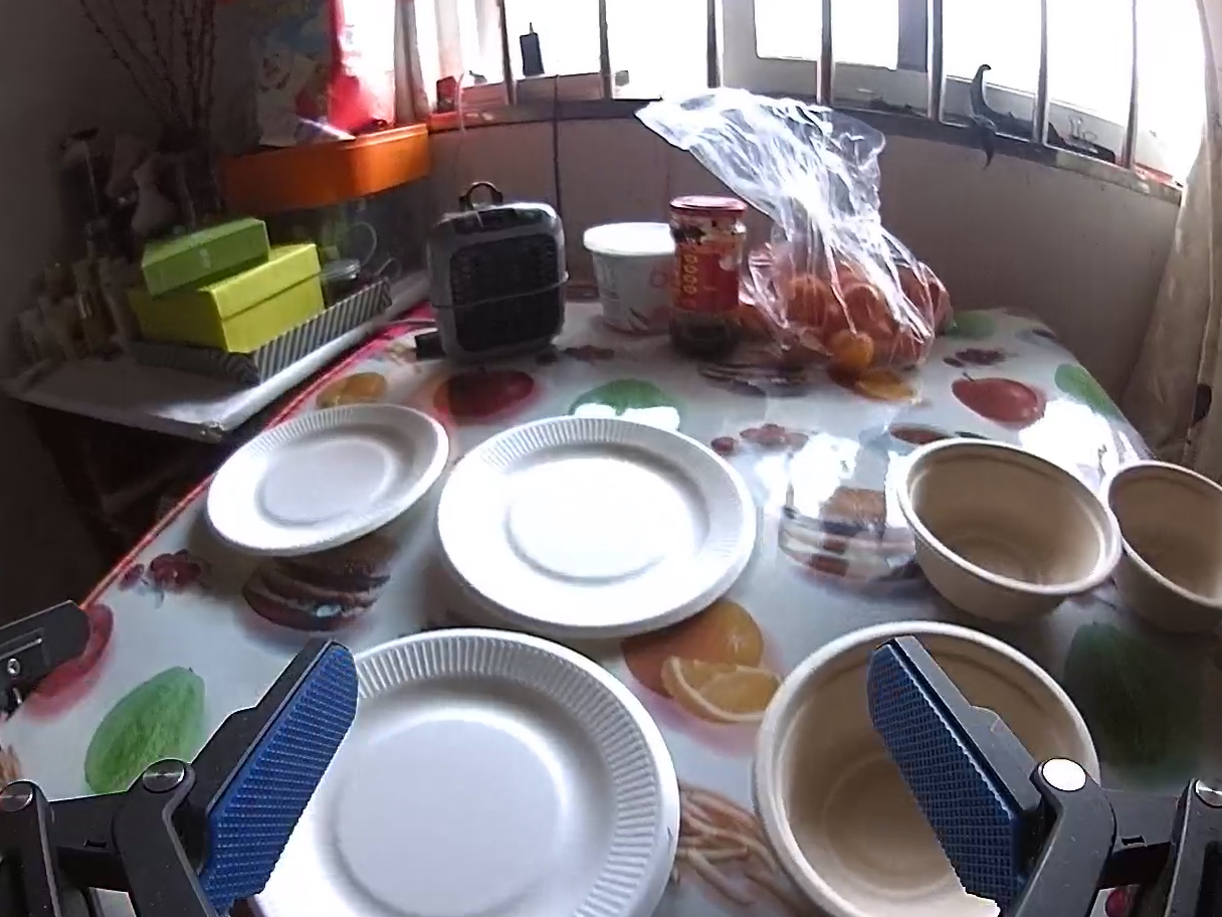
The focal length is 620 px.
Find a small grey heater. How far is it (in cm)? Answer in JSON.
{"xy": [498, 279], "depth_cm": 49.7}
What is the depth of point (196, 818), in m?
0.06
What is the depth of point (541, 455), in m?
0.39
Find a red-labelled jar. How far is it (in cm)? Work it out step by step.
Location: (705, 274)
Edges: (675, 276), (739, 276)
Apparent size = 739 - 675 = 64 px
Actual size ~ 5.4 cm
Distance from the camera = focal length * actual size / apparent size = 620 * 5.4 / 64 = 52.3 cm
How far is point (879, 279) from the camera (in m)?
0.49
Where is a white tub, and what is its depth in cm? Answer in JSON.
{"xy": [633, 274], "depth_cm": 54.7}
